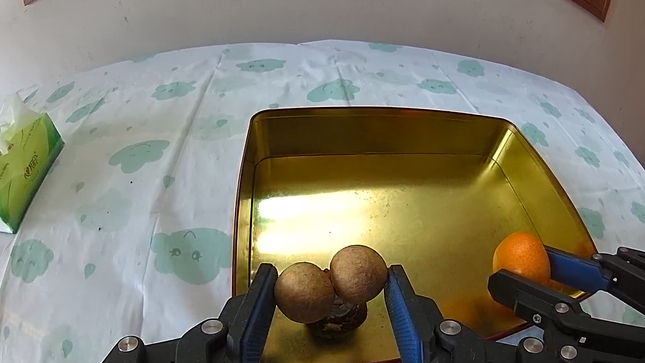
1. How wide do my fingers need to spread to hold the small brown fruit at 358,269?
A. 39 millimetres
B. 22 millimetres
B.
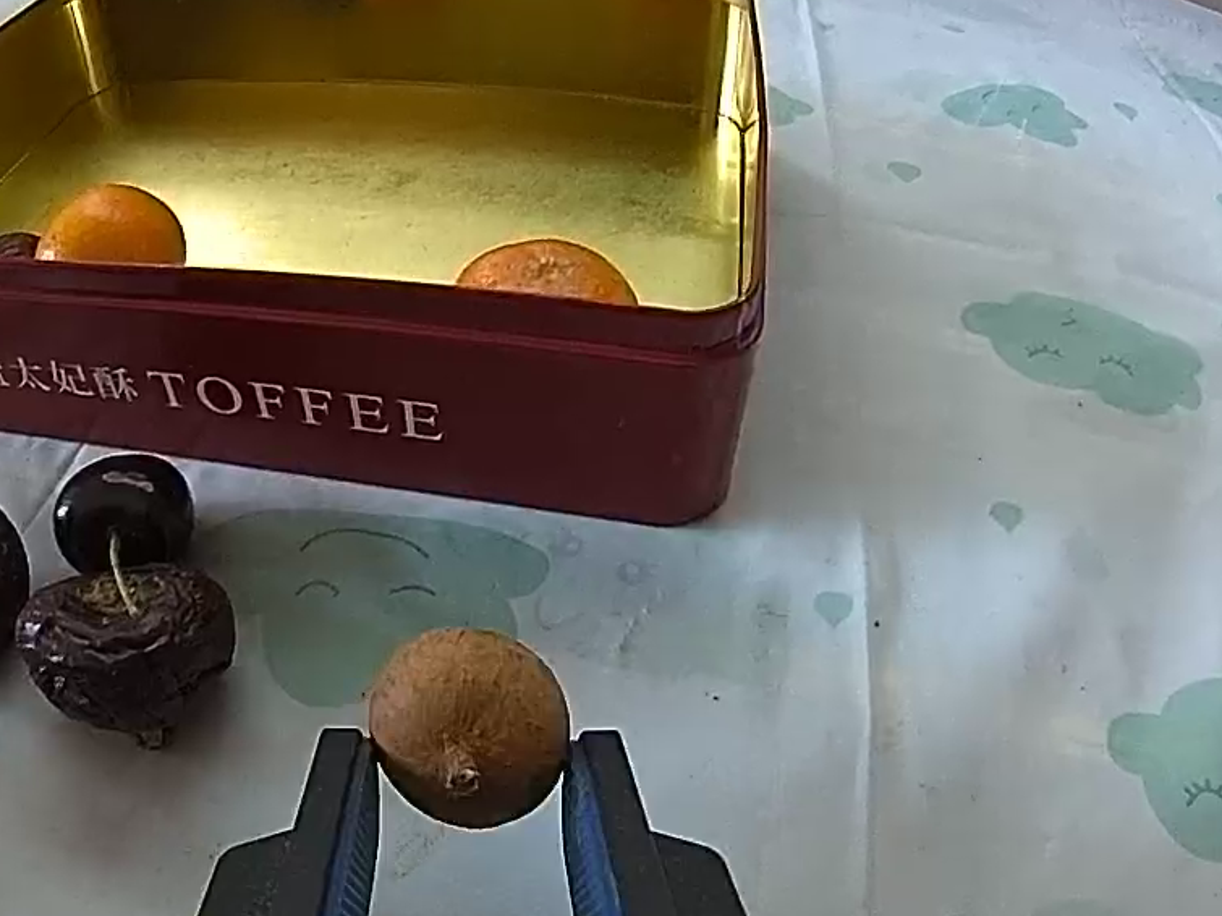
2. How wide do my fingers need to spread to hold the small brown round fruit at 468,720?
24 millimetres
